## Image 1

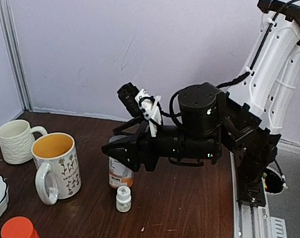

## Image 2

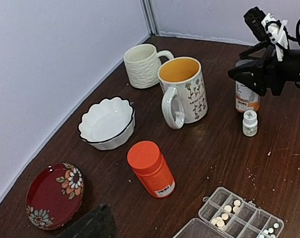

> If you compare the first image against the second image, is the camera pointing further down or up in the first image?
Up.
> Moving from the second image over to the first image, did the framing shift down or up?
Up.
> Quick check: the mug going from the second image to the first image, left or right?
Left.
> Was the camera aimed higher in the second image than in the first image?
No.
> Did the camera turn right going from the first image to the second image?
No.
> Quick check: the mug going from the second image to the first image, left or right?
Left.
